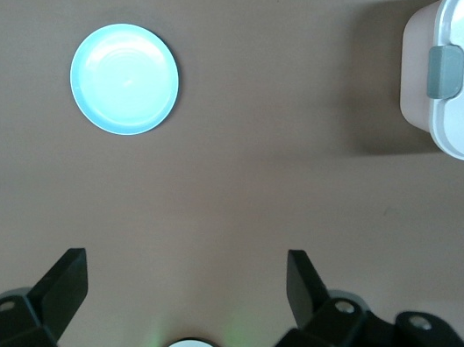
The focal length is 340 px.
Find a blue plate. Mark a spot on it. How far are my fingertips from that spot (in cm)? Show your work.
Where the fingertips would meet: at (186, 268), depth ~ 16.4 cm
Blue plate: at (124, 73), depth ~ 57.9 cm
Forward = object depth - fingertip depth = 57.9 - 16.4 = 41.5 cm
Right of the fingertips ~ -13.3 cm
Down from the fingertips ~ -17.7 cm
Straight-line distance = sqrt(forward**2 + right**2 + down**2) = sqrt(41.5**2 + (-13.3)**2 + (-17.7)**2) = 47.0 cm
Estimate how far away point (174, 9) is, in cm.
55.8
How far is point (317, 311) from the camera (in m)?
0.109
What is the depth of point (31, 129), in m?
0.614
